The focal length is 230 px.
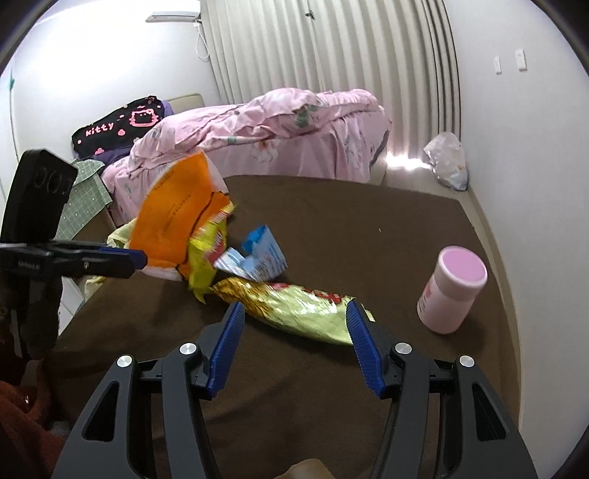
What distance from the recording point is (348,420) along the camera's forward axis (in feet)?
0.414

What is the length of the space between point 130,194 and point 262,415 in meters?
1.495

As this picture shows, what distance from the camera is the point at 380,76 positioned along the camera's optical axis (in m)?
1.559

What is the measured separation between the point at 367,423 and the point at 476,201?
1.590 metres

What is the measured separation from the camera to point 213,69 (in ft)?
7.005

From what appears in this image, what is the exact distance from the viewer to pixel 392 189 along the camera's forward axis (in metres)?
0.416

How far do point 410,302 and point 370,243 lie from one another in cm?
10.4

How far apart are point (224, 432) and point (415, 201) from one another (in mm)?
437

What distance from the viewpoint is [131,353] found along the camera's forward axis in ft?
0.561

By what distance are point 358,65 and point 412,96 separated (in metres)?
0.588

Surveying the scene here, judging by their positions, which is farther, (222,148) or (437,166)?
(437,166)

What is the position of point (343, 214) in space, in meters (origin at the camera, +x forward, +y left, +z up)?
(0.350, -0.076, 0.051)

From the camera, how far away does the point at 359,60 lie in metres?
1.545

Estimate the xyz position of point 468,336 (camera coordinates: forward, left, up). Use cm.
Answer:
(15.9, -16.6, -8.6)

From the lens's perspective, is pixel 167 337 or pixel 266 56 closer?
pixel 167 337

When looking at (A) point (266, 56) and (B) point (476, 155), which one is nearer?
(B) point (476, 155)

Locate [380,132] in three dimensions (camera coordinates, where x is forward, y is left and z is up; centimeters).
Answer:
(113.6, -49.4, 66.7)

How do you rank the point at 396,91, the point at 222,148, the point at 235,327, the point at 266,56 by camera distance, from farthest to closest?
the point at 266,56 → the point at 396,91 → the point at 222,148 → the point at 235,327

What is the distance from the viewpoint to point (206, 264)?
0.680ft

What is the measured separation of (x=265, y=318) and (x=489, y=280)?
27.2 centimetres

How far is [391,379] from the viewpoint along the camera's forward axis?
0.062 m

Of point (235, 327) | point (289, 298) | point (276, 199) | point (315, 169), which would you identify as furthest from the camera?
point (315, 169)

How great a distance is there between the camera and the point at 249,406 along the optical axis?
14.1 cm
